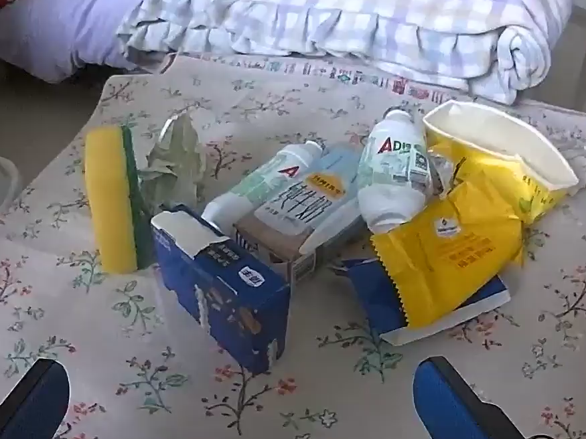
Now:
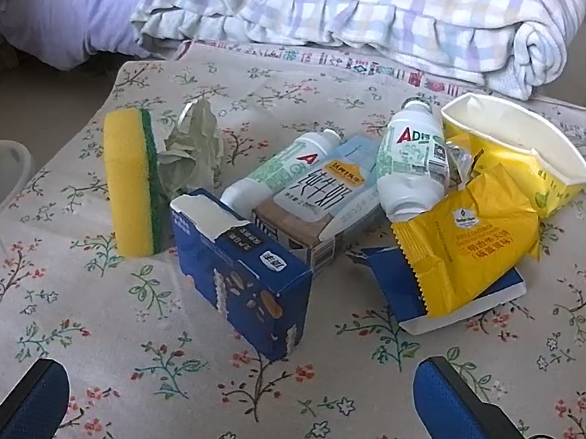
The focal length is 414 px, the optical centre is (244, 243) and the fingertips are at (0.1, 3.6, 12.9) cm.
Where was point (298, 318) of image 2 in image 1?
[278, 332]
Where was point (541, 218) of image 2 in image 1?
[525, 224]
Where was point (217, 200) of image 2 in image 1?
[198, 216]
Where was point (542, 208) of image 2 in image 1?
[526, 214]
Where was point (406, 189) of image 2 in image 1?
[386, 200]
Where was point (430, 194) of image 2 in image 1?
[411, 204]
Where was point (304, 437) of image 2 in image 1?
out of view
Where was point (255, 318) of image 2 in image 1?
[236, 333]
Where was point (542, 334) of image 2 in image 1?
[528, 341]
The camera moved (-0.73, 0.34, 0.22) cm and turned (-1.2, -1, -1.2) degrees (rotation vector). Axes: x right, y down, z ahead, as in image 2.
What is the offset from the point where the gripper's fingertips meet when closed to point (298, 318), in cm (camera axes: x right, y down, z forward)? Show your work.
In image 1: (278, 332)
Lens distortion: small
Corrected for the turn = (278, 332) rotated by (1.2, 1, 1.2) degrees = (283, 324)
Shift in x = 283 - 298 = -15 px
Pixels from centre = 283 - 244 = 39 px
Depth = (focal length * move right - pixels from centre * move ahead) / shift = (414 * (-0.73) - 39 * 0.22) / (-15) = (-302.22 - 8.58) / (-15) = -310.8 / (-15) = 20.7 cm
Right of the camera = (x - centre x) * depth / focal length = (298 - 244) * 20.7 / 414 = 2.7 cm
Down from the camera = (y - centre y) * depth / focal length = (318 - 243) * 20.7 / 414 = 3.8 cm
From the fingertips = (right, down, depth) - fingertips = (2.7, 3.8, 20.7) - (0.1, 3.6, 12.9) = (2.6, 0.2, 7.8) cm
Between the fingers? no
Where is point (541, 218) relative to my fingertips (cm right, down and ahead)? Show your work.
In image 1: (525, 224)
Lens distortion: too large to triangulate
Depth by eye: about 25.1 cm
Right of the camera: about 22.2 cm
Down from the camera: about -1.9 cm
From the fingertips = (right, down, depth) - fingertips = (22.2, -1.9, 25.1) - (0.1, 3.6, 12.9) = (22.1, -5.5, 12.2) cm
Between the fingers? no
